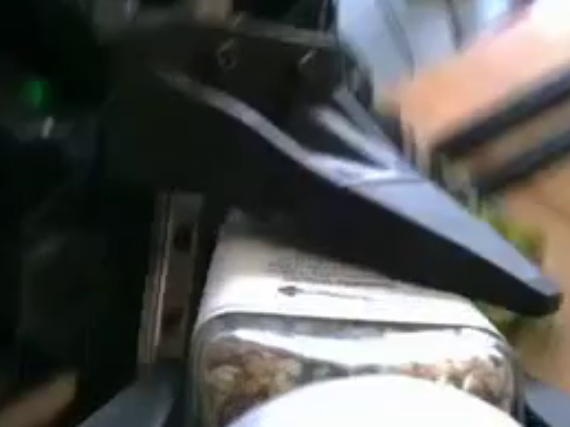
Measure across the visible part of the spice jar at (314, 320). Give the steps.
Real size ≈ 3.9 cm
Edge pixels: (195, 330), (476, 308)
Size in the image = √((476 − 195)² + (330 − 308)²) = 282 px
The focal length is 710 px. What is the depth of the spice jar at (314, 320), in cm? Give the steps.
Depth = focal length × real size ÷ size in the image = 710 × 3.9 ÷ 282 = 9.8 cm
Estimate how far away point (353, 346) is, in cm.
8.5
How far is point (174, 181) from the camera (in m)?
0.121
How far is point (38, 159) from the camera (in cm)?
14.1
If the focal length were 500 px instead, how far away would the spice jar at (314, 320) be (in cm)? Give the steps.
Depth = focal length × real size ÷ size in the image = 500 × 3.9 ÷ 282 = 6.9 cm
